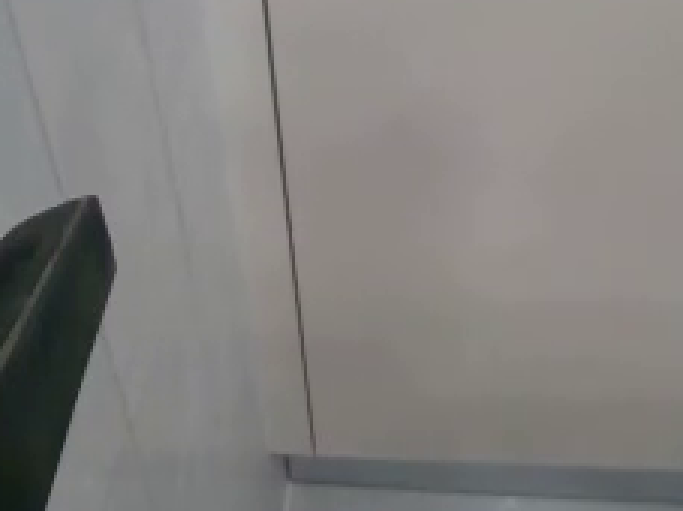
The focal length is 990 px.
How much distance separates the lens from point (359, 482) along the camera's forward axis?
0.851m

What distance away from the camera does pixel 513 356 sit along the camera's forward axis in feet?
2.477

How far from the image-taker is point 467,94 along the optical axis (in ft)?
1.994

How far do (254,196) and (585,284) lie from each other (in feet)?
0.807

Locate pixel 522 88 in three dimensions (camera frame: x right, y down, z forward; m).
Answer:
(0.112, -0.103, 0.602)

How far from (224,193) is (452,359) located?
23.1 cm

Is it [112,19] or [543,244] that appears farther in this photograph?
[543,244]

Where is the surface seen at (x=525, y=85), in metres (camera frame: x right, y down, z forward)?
(0.114, -0.105, 0.601)

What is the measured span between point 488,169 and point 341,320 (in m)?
0.171

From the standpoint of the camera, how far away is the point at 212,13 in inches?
23.06

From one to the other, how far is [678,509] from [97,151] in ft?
2.081

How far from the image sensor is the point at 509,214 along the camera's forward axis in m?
0.667

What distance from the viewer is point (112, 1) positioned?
17.95 inches

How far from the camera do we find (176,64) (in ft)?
1.792

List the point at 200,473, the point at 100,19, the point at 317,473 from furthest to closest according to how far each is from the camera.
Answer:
1. the point at 317,473
2. the point at 200,473
3. the point at 100,19

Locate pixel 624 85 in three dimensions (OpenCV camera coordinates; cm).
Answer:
(17.5, -10.5, 59.7)

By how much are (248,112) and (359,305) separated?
0.178m

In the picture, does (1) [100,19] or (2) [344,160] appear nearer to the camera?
(1) [100,19]

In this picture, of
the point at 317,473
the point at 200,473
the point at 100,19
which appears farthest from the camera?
the point at 317,473

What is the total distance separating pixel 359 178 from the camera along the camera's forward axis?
65.3 cm

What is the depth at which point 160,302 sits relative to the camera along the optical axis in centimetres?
53.6

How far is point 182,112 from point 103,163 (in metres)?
0.115
